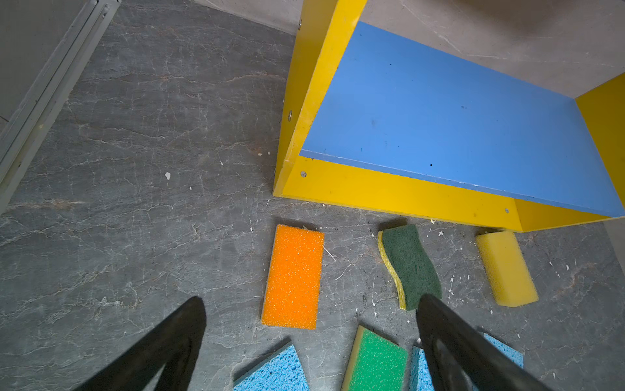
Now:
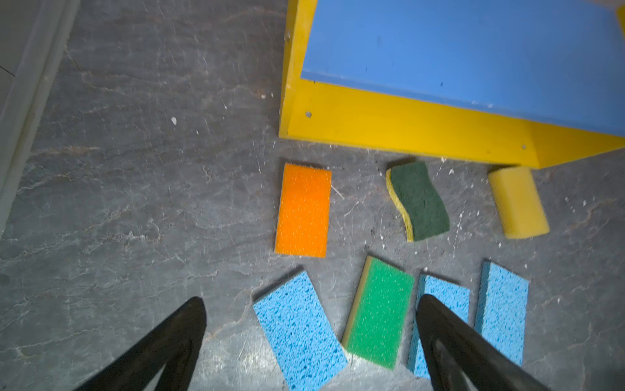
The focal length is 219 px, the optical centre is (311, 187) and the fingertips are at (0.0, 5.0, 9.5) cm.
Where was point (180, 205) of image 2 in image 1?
[163, 266]
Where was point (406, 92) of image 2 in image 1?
[399, 173]
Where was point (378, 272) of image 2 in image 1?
[370, 346]
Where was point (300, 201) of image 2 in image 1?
[292, 266]
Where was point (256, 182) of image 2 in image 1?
[246, 242]
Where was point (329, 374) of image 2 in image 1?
out of view
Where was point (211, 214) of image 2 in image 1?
[196, 277]
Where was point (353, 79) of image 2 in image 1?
[349, 161]
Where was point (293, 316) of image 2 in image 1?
out of view
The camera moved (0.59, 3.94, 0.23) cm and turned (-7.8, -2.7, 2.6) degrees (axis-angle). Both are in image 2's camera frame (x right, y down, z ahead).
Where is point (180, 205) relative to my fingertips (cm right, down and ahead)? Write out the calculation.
Match in image 1: (163, 266)
Lens distortion: small, but non-square pixels can throw off triangulation
Estimated depth ≈ 28.7 cm
Right of the camera ≈ -17.2 cm
Down from the camera ≈ 2.2 cm
Offset = (right, down, depth) - fingertips = (-17.2, 2.2, 28.7) - (0.0, 5.0, 9.5) = (-17.2, -2.8, 19.2) cm
Would closing now pinch that exact spot? no
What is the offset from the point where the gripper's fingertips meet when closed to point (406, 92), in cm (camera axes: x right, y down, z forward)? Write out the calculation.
Match in image 1: (399, 173)
Lens distortion: small, but non-square pixels can throw off triangulation
Estimated depth ≈ 22.3 cm
Right of the camera ≈ 9.7 cm
Down from the camera ≈ -9.1 cm
Offset = (right, down, depth) - fingertips = (9.7, -9.1, 22.3) - (0.0, 5.0, 9.5) = (9.7, -14.1, 12.8) cm
Would closing now pinch that exact spot? no
